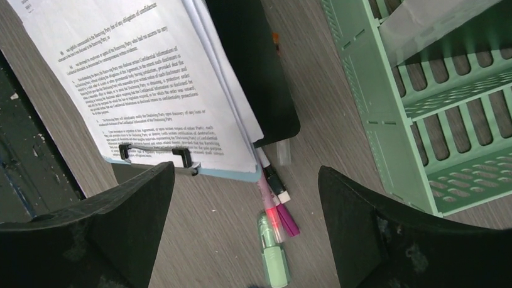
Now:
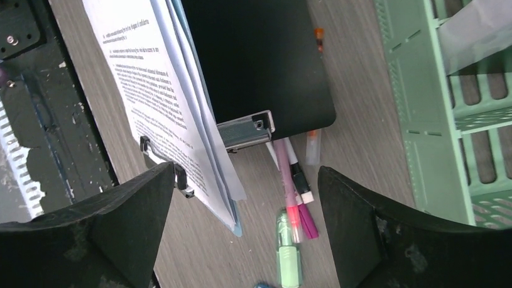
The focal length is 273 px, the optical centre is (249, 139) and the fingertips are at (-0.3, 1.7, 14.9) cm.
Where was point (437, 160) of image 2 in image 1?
[396, 147]
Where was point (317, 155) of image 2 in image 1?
[288, 155]
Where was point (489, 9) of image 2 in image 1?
[416, 10]
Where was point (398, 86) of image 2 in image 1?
[353, 81]
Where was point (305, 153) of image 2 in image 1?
[276, 154]
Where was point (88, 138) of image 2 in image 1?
[54, 169]
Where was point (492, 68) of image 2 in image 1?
[433, 56]
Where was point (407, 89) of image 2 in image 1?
[361, 83]
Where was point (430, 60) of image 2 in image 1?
[376, 56]
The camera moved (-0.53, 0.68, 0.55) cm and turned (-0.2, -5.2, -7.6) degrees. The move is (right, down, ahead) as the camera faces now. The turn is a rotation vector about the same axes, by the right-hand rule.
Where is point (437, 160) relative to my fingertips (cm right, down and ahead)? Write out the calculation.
Same point in image 1: (396, 147)
Lens distortion: small, but the point shifts too little to triangulate reliably
Depth ≈ 22.0 cm
Right of the camera ≈ 15.4 cm
Down from the camera ≈ 1.7 cm
Offset = (right, down, depth) - fingertips = (15.4, 1.7, 22.0) - (-0.3, 1.7, 14.9) = (15.7, 0.0, 7.1) cm
Between the fingers? no
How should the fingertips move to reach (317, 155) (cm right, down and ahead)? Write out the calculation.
Same point in image 1: (288, 155)
Lens distortion: small
With the camera's turn undone = (288, 155) rotated by (0.2, 5.2, 7.6) degrees = (311, 161)
Disparity in x = 311 - 317 = -6 px, too small to triangulate
Depth ≈ 29.0 cm
Right of the camera = (x - centre x) × depth / focal length = (317 - 249) × 29.0 / 273 = 7.2 cm
Down from the camera = (y - centre y) × depth / focal length = (155 - 139) × 29.0 / 273 = 1.7 cm
Offset = (right, down, depth) - fingertips = (7.2, 1.7, 29.0) - (-0.3, 1.7, 14.9) = (7.5, 0.0, 14.1) cm
Between the fingers? no
